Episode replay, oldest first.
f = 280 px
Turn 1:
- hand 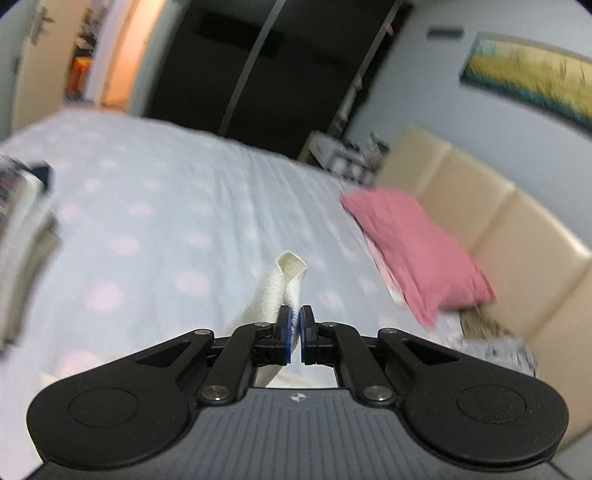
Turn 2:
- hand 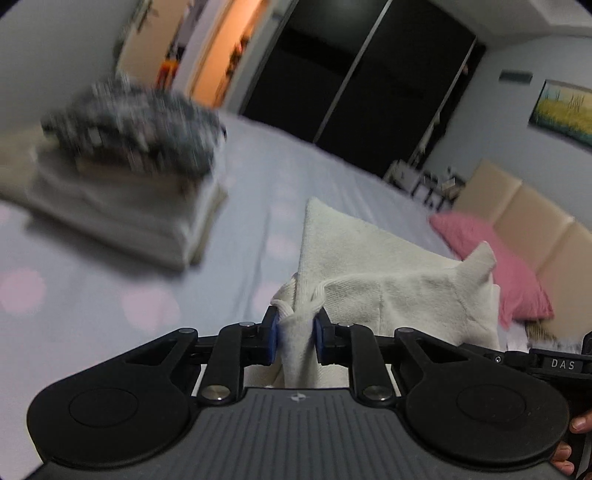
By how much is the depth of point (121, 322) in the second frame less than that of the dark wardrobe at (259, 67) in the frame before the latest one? 1.613m
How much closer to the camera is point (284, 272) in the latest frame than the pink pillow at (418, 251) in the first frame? 0.404m
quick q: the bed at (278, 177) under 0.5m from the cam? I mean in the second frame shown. no
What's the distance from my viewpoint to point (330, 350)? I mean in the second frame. 0.093m
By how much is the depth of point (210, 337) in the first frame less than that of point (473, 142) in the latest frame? 1.728m
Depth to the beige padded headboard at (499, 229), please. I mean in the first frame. 0.915m
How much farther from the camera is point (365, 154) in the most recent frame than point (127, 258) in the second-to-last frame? 1.924m
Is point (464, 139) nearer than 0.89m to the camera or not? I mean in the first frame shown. no
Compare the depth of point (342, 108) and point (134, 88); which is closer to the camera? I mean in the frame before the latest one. point (134, 88)
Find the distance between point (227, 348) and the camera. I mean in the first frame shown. 0.085m
